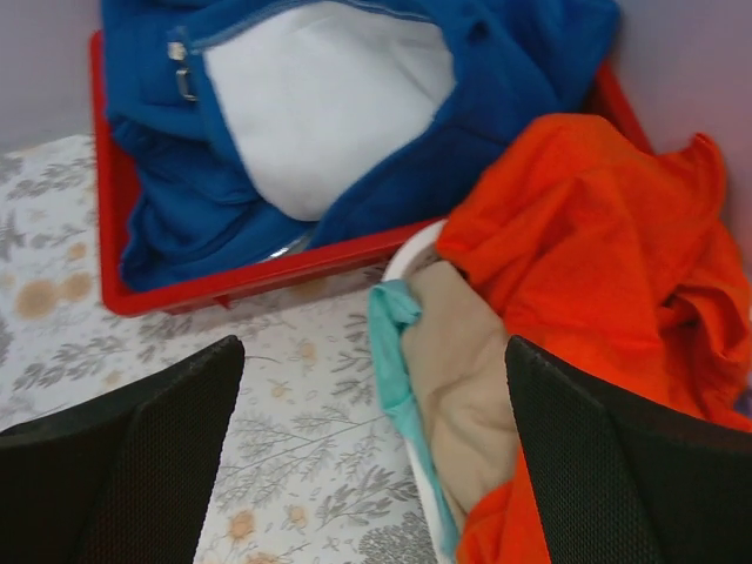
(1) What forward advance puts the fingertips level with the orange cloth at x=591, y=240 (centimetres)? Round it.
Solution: 11 centimetres
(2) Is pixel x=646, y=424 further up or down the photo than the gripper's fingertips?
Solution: down
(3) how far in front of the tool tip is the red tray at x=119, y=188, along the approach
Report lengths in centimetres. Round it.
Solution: 23 centimetres
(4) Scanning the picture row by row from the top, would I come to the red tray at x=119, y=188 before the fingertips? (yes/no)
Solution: yes
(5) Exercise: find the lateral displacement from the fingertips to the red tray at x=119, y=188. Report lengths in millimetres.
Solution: left by 218 millimetres
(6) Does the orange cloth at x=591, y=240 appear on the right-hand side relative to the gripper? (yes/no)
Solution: yes
